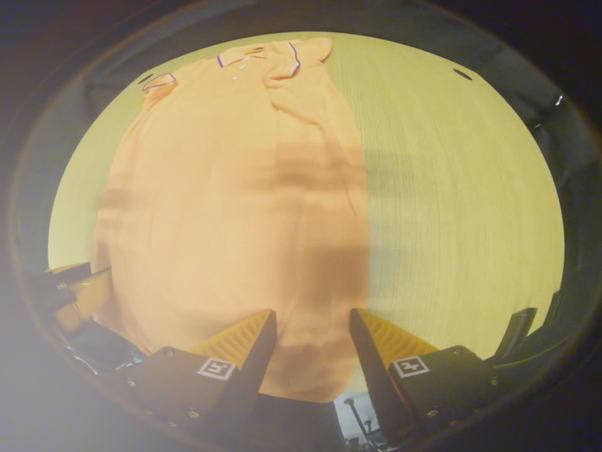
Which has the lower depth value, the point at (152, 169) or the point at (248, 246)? The point at (248, 246) sits closer.
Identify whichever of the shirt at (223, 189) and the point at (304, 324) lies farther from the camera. The farther one is the shirt at (223, 189).
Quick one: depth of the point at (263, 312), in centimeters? 13.0 centimetres, roughly.
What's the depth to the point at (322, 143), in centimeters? That's 16.1 centimetres.
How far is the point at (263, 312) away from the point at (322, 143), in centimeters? Roughly 16.1 centimetres in a straight line.
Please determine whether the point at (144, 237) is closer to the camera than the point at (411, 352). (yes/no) no
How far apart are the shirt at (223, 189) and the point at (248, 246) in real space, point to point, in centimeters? Just about 5.8 centimetres.
